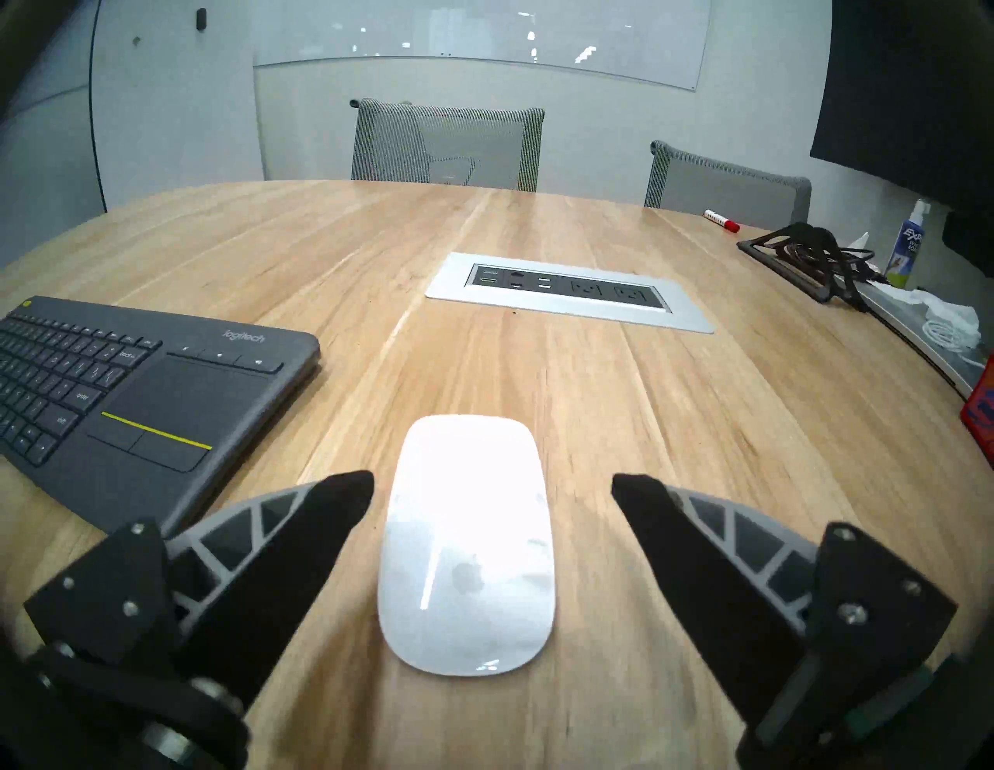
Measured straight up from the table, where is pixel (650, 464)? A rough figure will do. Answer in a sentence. It's 0 cm up.
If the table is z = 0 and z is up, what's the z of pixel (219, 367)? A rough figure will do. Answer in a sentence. Its height is 2 cm.
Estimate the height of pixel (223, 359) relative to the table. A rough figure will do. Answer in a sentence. Its height is 2 cm.
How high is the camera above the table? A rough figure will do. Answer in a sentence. The camera is at 13 cm.
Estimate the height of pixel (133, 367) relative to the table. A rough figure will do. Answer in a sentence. Its height is 2 cm.
